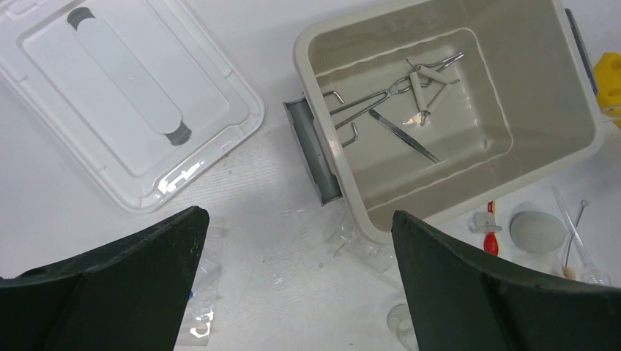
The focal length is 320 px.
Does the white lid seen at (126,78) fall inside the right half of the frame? no
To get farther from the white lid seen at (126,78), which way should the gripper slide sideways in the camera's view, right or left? right
